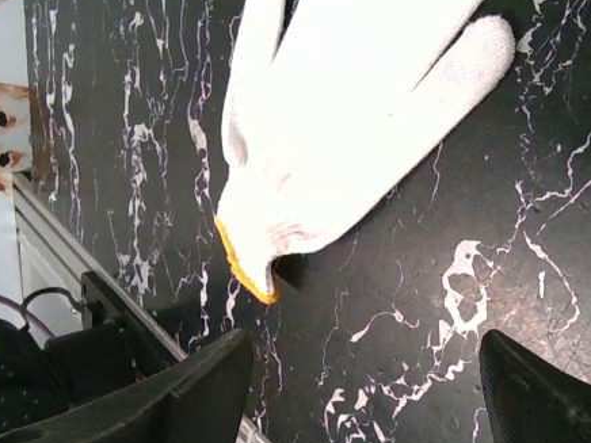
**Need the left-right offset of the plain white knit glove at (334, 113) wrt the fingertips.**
left by 0.7 in

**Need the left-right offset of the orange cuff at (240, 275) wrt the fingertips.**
left by 3.0 in

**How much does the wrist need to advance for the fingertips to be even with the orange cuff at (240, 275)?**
approx. 4.7 in

